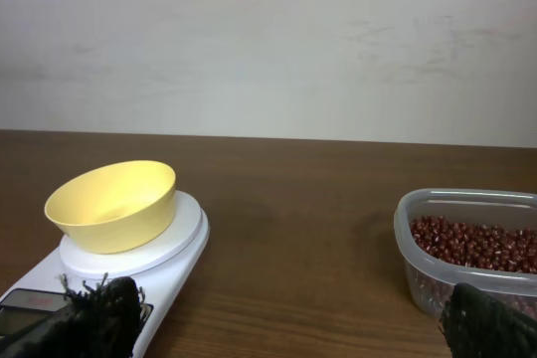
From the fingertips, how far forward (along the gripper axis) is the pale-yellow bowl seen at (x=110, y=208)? 243 millimetres.
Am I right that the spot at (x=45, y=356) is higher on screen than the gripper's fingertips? No.
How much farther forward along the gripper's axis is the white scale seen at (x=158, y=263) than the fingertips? 172 millimetres.
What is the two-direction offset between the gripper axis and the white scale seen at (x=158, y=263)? 132 millimetres to the left; 129 millimetres down.
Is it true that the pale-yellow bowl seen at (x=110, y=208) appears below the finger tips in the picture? No.
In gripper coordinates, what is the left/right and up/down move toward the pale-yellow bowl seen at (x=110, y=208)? 212 millimetres to the left; 110 millimetres down.
